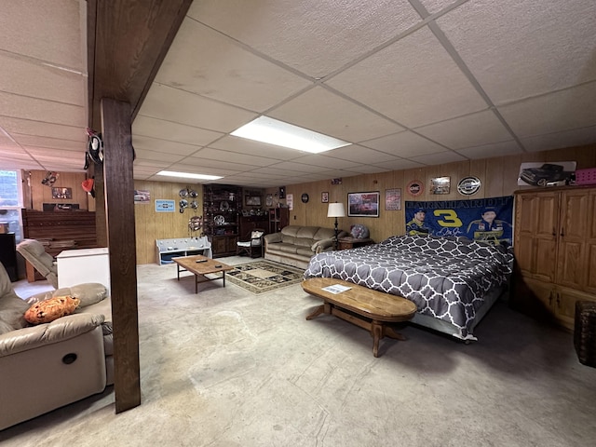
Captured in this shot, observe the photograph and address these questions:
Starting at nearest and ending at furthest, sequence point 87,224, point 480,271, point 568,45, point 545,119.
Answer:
point 568,45 → point 545,119 → point 480,271 → point 87,224

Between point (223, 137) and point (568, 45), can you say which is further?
point (223, 137)

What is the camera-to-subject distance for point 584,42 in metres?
1.15

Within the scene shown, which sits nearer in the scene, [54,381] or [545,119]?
[54,381]

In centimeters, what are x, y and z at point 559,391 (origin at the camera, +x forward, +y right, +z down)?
(186, 204, 131)

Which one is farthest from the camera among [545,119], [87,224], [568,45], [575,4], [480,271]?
[87,224]

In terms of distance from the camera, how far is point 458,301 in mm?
2344

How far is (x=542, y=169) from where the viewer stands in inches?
129

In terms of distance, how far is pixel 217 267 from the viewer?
4371mm

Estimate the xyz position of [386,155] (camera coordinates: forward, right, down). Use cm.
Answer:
(356, 131, -101)

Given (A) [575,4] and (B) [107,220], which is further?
(B) [107,220]

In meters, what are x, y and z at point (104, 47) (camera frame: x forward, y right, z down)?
(1.09, -0.88, -0.80)

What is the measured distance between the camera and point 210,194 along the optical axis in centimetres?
723

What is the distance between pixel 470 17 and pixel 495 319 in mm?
3460

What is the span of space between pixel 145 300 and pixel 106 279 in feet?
2.99

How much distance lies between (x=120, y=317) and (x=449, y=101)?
2841 mm

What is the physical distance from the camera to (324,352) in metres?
2.41

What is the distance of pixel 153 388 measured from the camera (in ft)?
6.27

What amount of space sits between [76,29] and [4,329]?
191 centimetres

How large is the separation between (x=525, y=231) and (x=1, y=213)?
30.4 feet

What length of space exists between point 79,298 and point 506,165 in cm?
568

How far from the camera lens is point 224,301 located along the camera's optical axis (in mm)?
3750

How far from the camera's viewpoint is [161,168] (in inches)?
179
